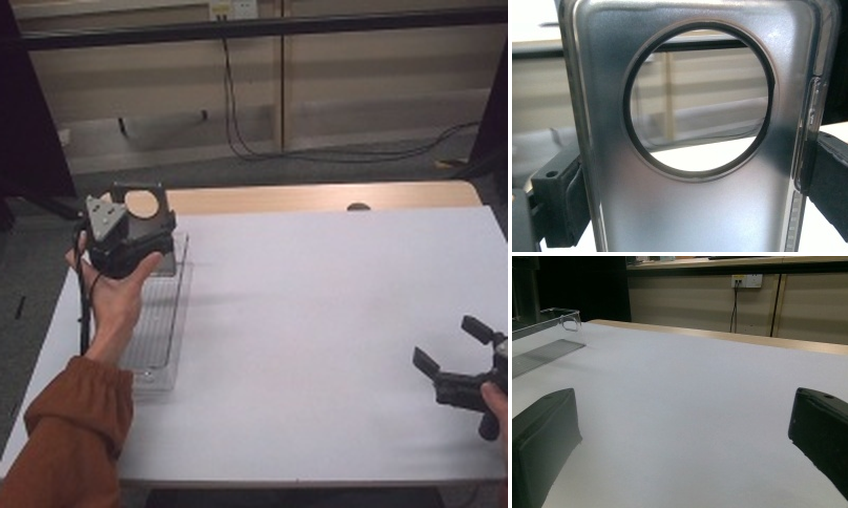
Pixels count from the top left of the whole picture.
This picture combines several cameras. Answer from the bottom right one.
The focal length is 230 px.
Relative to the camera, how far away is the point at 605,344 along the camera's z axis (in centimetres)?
47.5

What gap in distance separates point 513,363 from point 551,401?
36.5 cm

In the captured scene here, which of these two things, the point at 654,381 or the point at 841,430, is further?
the point at 654,381

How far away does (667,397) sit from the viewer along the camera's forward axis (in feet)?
0.972

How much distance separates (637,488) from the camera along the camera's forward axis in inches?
7.22

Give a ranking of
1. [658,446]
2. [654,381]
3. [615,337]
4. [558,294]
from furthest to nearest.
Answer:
1. [558,294]
2. [615,337]
3. [654,381]
4. [658,446]

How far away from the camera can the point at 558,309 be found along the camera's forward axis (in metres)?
0.464

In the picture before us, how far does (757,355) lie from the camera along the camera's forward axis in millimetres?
396

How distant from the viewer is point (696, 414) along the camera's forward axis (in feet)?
0.863

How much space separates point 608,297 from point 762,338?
3.888ft

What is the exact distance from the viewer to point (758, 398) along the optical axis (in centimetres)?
28.7

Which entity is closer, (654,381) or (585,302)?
(654,381)

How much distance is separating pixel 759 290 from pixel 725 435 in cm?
138.5

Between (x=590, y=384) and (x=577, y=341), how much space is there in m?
0.169

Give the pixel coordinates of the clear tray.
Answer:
(554, 312)

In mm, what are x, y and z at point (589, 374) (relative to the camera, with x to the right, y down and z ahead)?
(-148, -13, 362)

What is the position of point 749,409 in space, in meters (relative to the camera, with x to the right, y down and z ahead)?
(0.079, 0.032, 0.268)

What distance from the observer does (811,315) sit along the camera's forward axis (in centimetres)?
138.4
